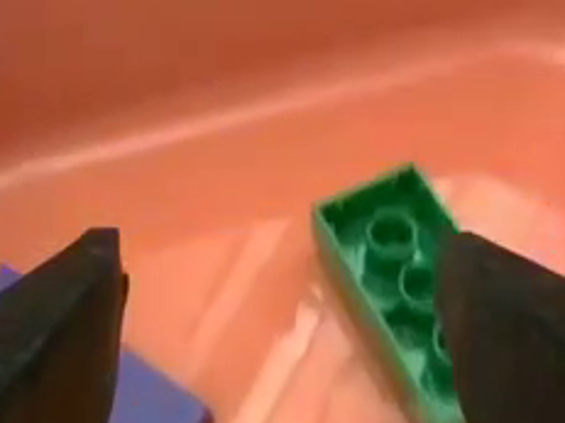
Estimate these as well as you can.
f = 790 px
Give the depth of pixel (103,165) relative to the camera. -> Depth: 9.9 in.
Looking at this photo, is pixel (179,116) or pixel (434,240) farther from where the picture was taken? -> Looks like pixel (179,116).
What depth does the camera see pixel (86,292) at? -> 3.4 in or so.
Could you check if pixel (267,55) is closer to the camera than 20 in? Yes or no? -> yes
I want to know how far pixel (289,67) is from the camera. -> Estimated at 10.2 in.
